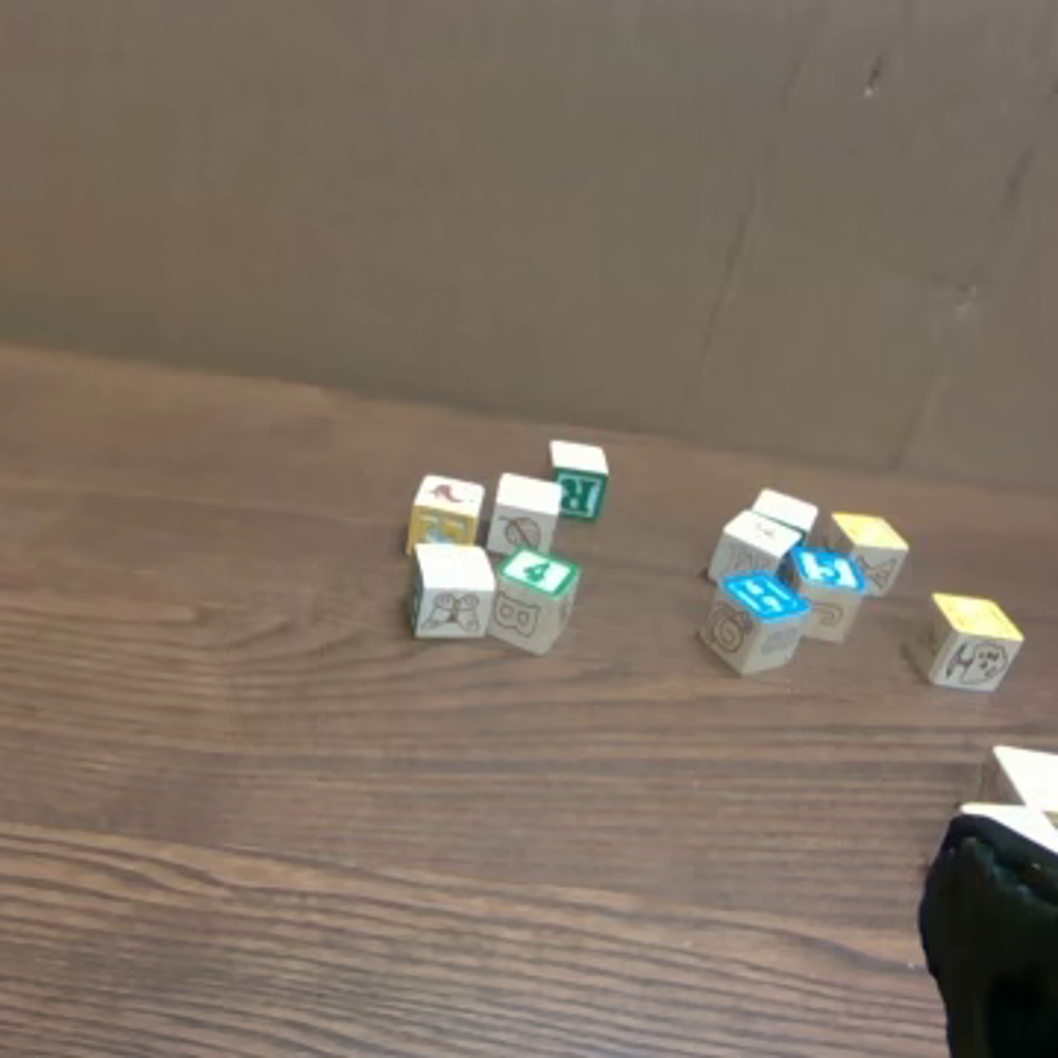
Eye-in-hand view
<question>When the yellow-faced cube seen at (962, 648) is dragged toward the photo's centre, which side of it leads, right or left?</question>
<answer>left</answer>
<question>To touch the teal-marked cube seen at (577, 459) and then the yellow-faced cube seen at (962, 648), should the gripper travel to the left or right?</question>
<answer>right</answer>
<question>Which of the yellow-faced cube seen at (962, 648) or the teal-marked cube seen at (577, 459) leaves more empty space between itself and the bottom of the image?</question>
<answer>the teal-marked cube</answer>
